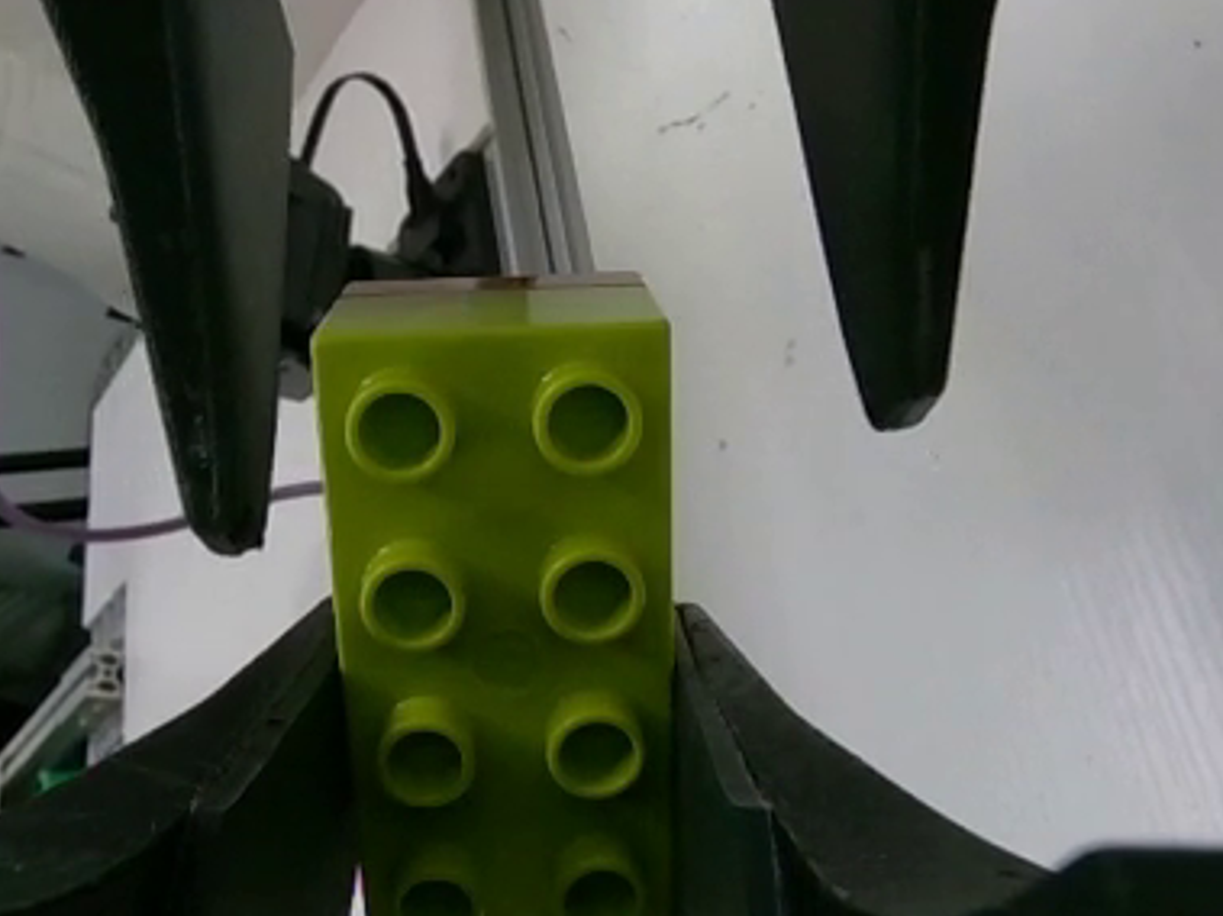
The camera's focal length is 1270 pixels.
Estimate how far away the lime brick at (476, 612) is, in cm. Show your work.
Actual size ≈ 3.2 cm
Endpoints: (336, 616), (672, 607)
Size in the image = √((672 - 336)² + (616 - 607)²) = 336 px
Depth = focal length · actual size / size in the image = 1270 · 3.2 / 336 = 12.1 cm
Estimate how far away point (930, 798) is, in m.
0.346
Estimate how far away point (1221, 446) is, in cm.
30.1
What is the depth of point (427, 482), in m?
0.115
